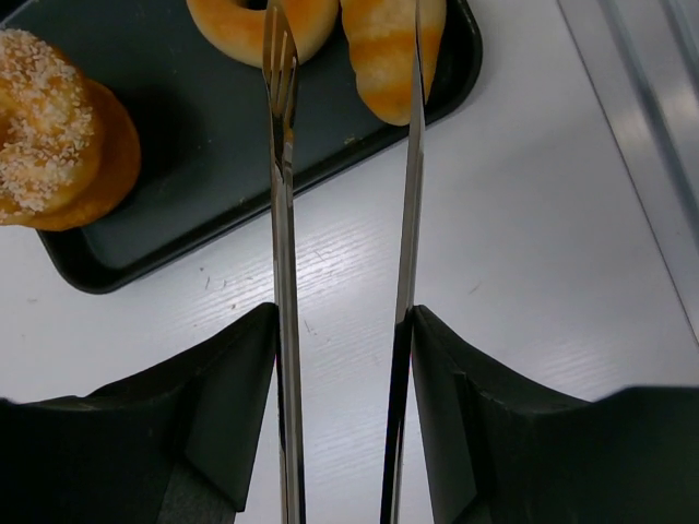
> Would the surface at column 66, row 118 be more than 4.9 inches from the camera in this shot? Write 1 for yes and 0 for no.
1
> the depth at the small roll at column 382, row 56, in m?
0.234
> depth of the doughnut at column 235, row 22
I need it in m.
0.255
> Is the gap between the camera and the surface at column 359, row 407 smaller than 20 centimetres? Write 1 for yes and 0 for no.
0
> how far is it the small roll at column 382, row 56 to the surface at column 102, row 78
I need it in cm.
22.4
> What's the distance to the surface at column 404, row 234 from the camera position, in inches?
11.4
